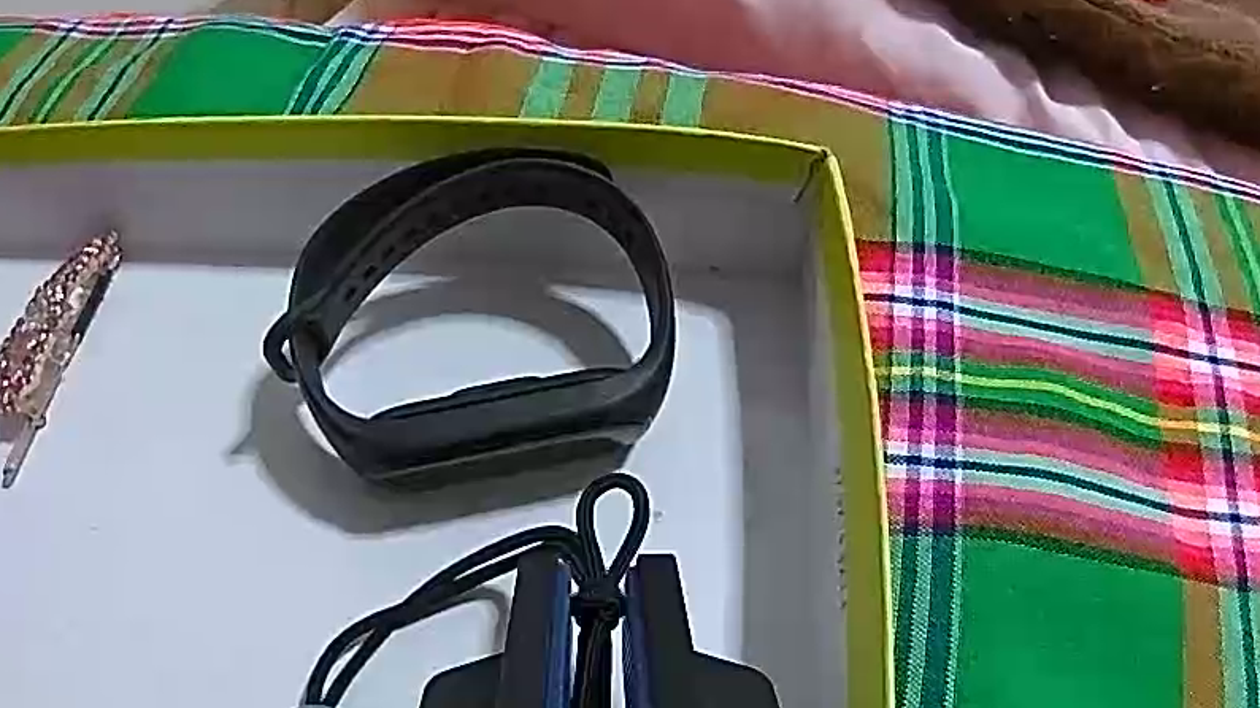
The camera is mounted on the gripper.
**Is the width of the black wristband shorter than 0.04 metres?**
nope

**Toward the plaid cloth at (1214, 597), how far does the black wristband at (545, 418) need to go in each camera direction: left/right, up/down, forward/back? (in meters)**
right 0.115 metres, then down 0.033 metres, then back 0.007 metres

